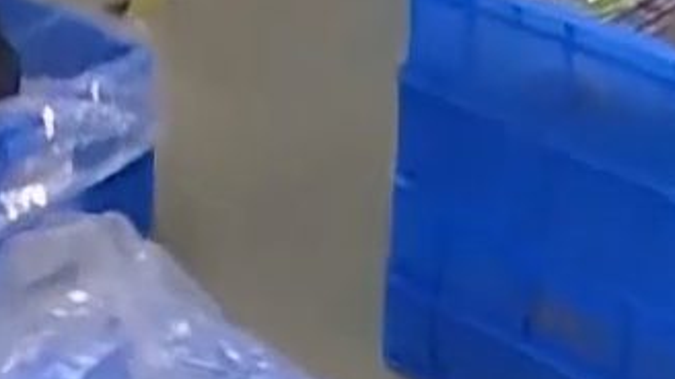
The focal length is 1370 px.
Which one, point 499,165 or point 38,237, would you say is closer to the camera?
point 38,237

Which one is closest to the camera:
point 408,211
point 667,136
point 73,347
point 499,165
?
point 73,347

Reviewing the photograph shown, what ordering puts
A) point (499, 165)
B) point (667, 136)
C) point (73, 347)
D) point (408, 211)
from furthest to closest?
1. point (408, 211)
2. point (499, 165)
3. point (667, 136)
4. point (73, 347)

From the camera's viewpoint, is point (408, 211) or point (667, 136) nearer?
point (667, 136)

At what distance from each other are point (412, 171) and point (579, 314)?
0.21m

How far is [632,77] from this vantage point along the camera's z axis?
1.03 m

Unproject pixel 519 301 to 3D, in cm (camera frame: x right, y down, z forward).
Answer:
(15.9, 9.8, 119.3)

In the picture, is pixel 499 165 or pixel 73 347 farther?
pixel 499 165

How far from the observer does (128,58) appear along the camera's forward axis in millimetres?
1388

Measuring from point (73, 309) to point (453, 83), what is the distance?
42.8cm

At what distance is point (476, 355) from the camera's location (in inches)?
48.81

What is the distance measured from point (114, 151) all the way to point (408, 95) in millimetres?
316

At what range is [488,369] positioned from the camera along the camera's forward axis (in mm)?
1237

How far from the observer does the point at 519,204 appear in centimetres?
118.9

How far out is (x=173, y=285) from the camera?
0.85 metres

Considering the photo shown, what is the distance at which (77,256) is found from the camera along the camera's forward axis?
2.883ft

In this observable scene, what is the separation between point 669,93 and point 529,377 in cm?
30.3

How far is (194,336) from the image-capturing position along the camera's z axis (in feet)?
2.67

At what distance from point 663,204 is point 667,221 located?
1.5 centimetres

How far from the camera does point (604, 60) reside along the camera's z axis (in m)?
1.05

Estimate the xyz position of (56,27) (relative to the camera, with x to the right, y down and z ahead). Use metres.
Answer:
(-0.324, -0.187, 1.596)

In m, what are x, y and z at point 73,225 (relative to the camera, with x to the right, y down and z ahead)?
(-0.168, 0.023, 0.877)

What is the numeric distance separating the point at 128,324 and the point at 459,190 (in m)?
0.47
